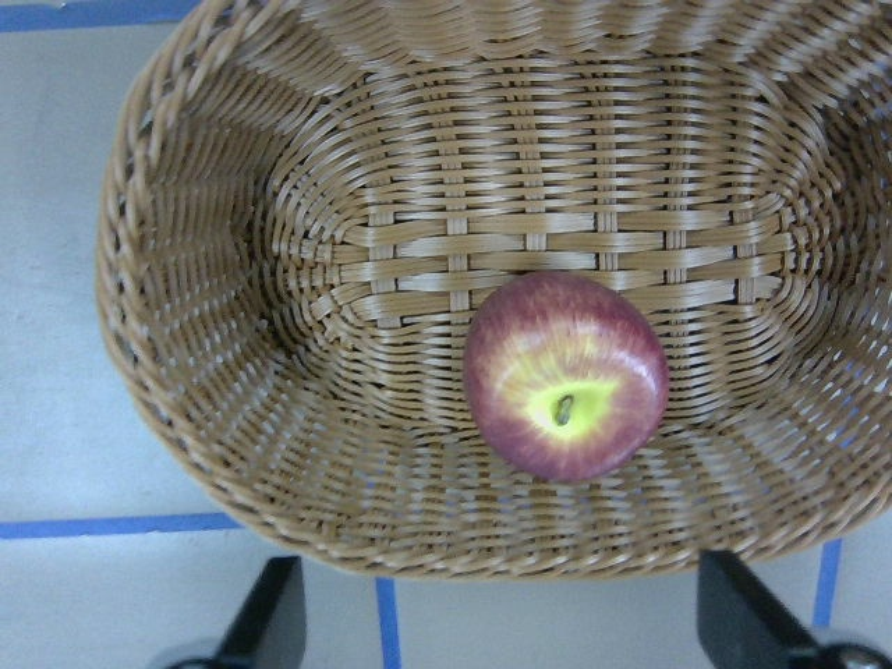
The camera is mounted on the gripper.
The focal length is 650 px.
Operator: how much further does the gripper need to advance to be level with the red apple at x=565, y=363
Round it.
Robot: 8 cm
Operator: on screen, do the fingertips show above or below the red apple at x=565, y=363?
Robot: below
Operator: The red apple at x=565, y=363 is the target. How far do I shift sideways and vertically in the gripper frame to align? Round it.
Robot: right: 3 cm; up: 4 cm
